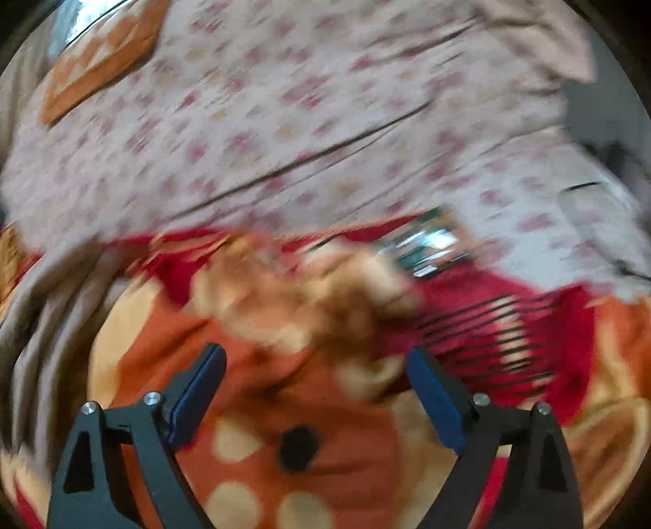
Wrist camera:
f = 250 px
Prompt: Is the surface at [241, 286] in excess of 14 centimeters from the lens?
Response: Yes

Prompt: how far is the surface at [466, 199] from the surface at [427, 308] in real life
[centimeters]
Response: 14.5

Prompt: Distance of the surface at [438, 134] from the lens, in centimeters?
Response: 24.7

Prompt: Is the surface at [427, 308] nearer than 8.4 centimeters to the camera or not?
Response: No

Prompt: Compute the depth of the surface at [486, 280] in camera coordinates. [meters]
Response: 0.155

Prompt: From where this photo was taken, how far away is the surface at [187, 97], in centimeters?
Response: 26.4

